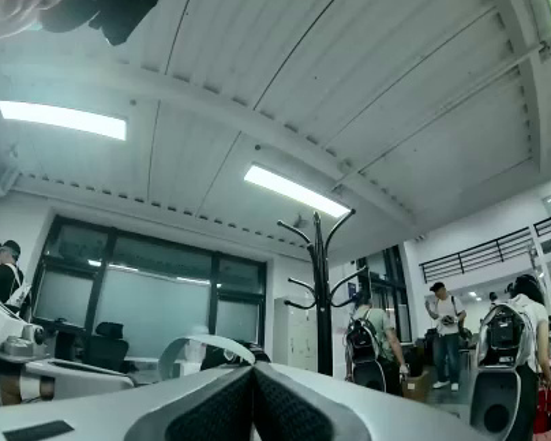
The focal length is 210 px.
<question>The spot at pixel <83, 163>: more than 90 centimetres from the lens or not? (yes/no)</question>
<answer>Yes</answer>
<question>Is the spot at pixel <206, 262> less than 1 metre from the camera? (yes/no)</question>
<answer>No</answer>
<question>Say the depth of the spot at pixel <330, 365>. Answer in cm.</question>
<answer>56.4</answer>
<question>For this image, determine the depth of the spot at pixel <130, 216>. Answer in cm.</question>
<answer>242.2</answer>
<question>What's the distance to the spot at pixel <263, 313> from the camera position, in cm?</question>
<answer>302.2</answer>
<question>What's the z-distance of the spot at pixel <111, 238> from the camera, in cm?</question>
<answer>250.2</answer>
